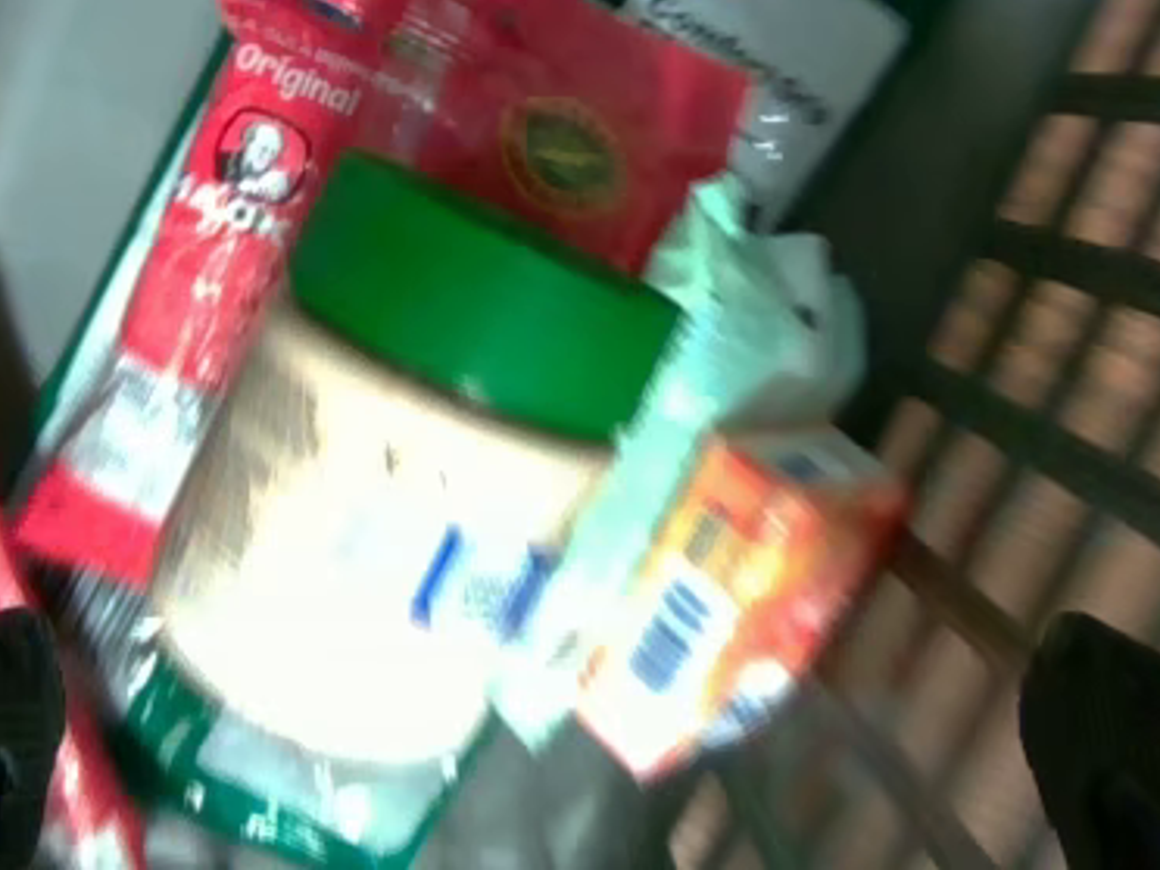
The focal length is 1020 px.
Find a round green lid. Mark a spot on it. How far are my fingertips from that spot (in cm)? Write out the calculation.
Where the fingertips would meet: pixel (524, 668), depth ≈ 9.5 cm
Round green lid: pixel (497, 313), depth ≈ 16.0 cm
Forward = object depth - fingertip depth = 16.0 - 9.5 = 6.5 cm
Right of the fingertips ≈ -0.5 cm
Down from the fingertips ≈ -3.3 cm
Total distance = √(forward² + right² + down²) = √(6.5² + (-0.5)² + (-3.3)²) = 7.3 cm
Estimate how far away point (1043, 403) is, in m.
0.205
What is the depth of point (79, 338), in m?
0.235
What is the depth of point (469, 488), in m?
0.162
